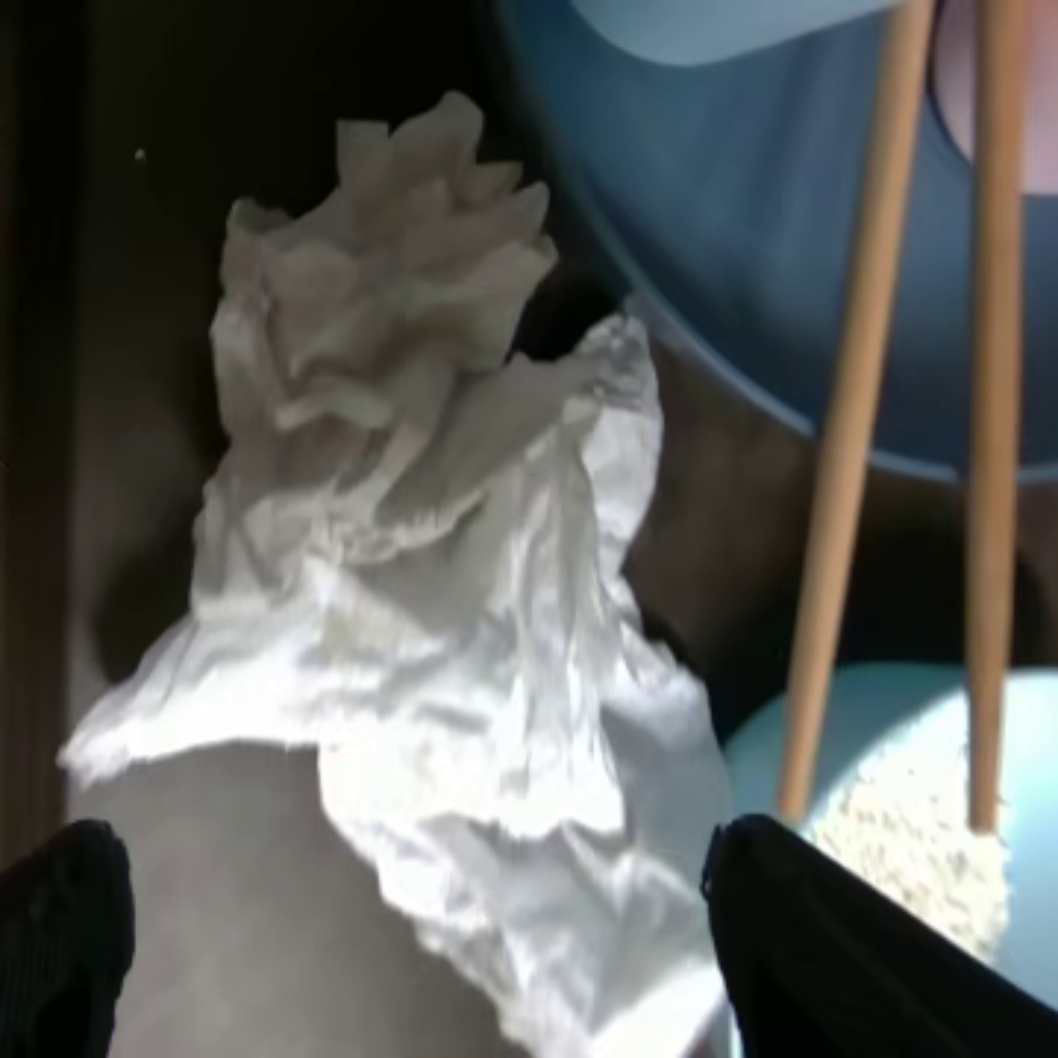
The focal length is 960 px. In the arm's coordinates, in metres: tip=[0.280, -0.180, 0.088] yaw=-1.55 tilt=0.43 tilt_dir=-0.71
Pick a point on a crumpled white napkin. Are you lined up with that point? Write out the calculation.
Crumpled white napkin: at (424, 589)
Going straight down, the gripper lands at: (295, 692)
Gap right in the picture ≈ 0.021 m
Gap up in the picture ≈ 0.016 m
Picture right, in the arm's axes = (cos(yaw), sin(yaw)) = (cos(-1.55), sin(-1.55)) = (0.021, -1.000)
Picture up, in the arm's axes = (-sin(yaw), cos(yaw)) = (1.000, 0.021)
Move = gap right × picture right + gap up × picture up = 0.021 × (0.021, -1.000) + 0.016 × (1.000, 0.021) = (0.016, -0.021) m
Goal = tip + move = (0.280, -0.180) + (0.016, -0.021) = (0.296, -0.201) m
Length of the move = √(0.016² + (-0.021)²) = 0.026 m
Lined up (within 0.02 m)? 0.026 ≥ 0.02, so no
